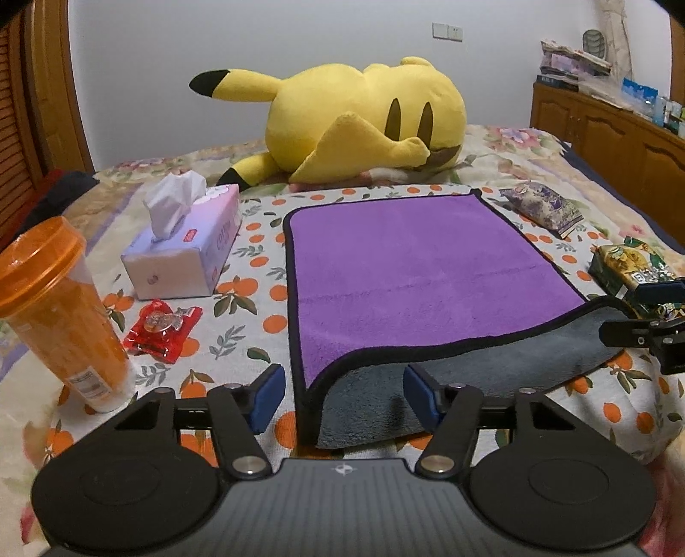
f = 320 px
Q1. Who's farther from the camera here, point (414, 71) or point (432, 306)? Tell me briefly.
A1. Point (414, 71) lies farther out.

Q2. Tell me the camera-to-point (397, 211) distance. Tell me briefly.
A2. I'd say 0.410 m.

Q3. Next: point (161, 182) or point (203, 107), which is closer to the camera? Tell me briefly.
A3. Point (161, 182), I think.

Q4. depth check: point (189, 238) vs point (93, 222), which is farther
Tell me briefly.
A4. Point (93, 222) is the farther one.

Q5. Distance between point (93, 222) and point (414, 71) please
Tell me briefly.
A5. Around 0.668 m.

